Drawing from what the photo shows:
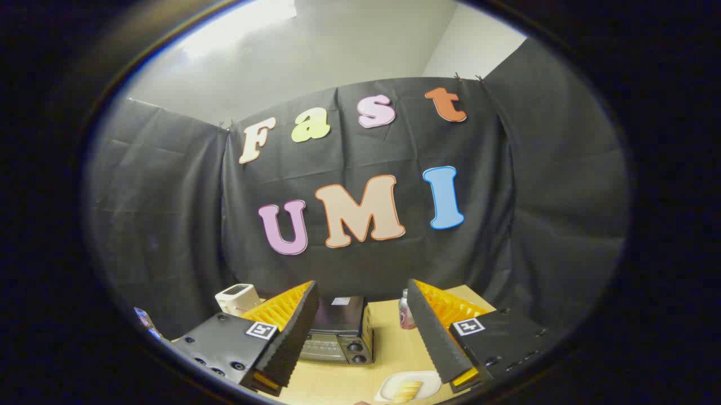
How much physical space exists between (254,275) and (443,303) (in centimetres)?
108.9

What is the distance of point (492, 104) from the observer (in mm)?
699

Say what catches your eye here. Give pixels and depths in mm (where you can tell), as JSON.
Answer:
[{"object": "small bottle", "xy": [405, 310]}, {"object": "small white appliance", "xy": [236, 298], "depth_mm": 540}, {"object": "toaster oven", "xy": [340, 332], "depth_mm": 312}, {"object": "white plate", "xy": [388, 388]}, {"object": "wooden bench", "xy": [388, 343], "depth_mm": 443}]

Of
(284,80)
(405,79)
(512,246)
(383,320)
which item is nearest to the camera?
(383,320)

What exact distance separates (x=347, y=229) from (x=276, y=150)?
2.054 ft

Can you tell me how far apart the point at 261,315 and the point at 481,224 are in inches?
34.18

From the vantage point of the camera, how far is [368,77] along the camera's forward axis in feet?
2.791

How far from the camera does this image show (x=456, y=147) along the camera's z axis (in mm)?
741

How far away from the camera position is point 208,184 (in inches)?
33.75

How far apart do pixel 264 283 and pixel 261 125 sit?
1101 millimetres

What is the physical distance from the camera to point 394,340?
0.459 m

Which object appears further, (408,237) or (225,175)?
(225,175)

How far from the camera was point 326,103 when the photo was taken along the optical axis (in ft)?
2.788

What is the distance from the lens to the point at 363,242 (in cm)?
78.8

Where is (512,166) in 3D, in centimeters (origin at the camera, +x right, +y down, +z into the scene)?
(74.2, -25.3, 68.2)

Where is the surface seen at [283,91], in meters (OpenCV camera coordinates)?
(-0.564, -0.945, 0.925)

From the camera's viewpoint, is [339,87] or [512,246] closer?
[512,246]

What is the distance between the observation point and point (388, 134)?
0.787m
